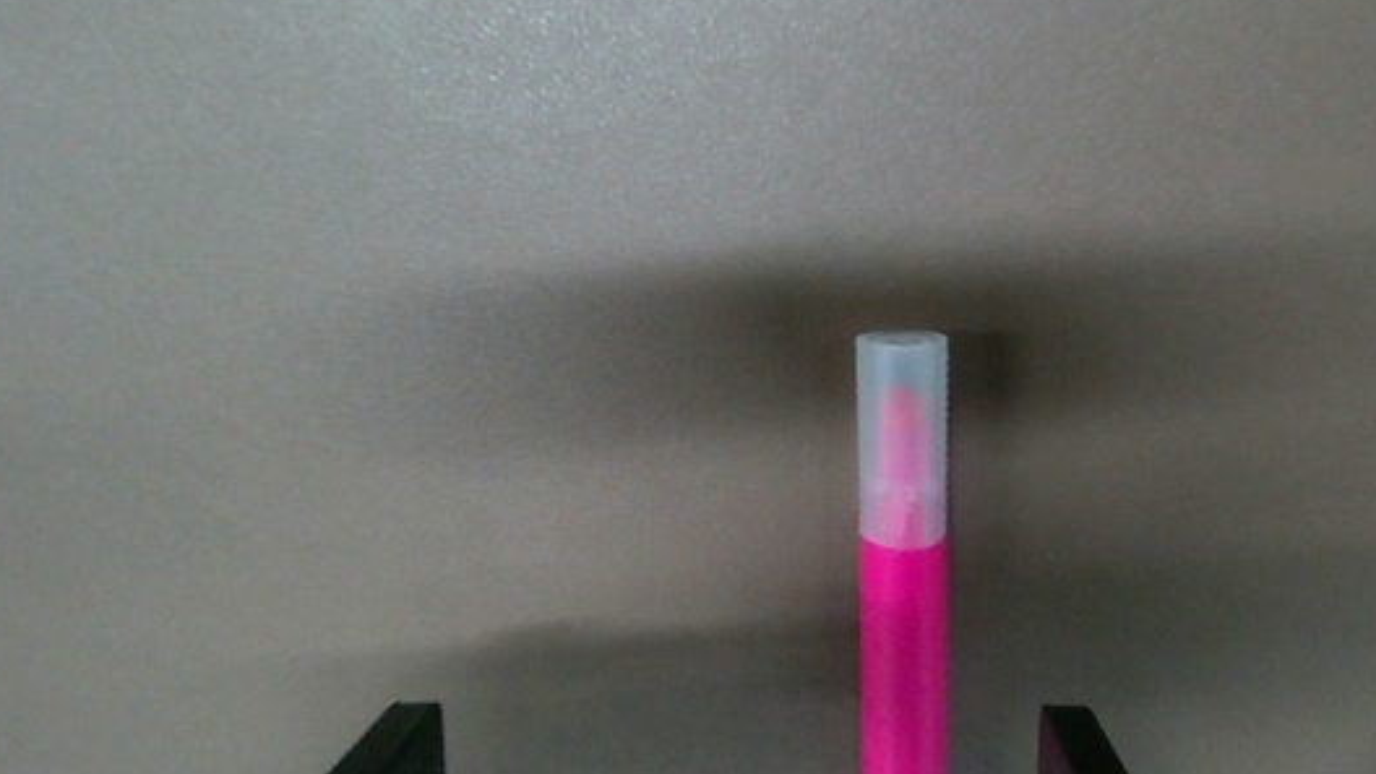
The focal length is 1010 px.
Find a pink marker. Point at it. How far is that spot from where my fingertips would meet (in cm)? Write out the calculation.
Where the fingertips would meet: pixel (744, 729), depth ≈ 16.4 cm
Pink marker: pixel (900, 702), depth ≈ 17.3 cm
Ahead = object depth - fingertip depth = 17.3 - 16.4 = 0.9 cm
Right of the fingertips ≈ 2.6 cm
Down from the fingertips ≈ -0.1 cm
Straight-line distance = √(ahead² + right² + down²) = √(0.9² + 2.6² + (-0.1)²) = 2.8 cm
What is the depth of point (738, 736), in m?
0.186
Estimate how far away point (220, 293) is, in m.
0.167
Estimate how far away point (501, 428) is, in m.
0.173
